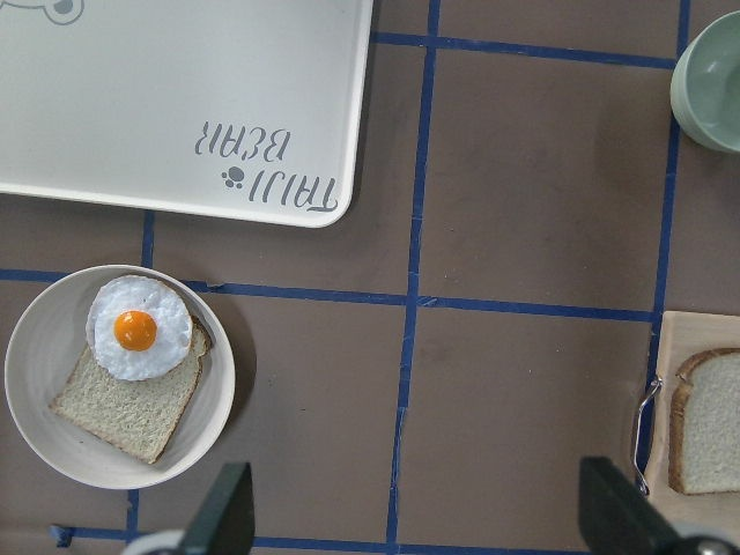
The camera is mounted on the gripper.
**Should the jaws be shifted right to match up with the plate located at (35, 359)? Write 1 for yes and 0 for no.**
0

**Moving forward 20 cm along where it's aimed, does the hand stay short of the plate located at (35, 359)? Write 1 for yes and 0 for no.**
1

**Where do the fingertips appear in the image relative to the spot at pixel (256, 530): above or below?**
above

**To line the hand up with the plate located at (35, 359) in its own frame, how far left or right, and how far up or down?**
left by 31.2 cm / down by 4.9 cm

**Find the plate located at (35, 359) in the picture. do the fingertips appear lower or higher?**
lower

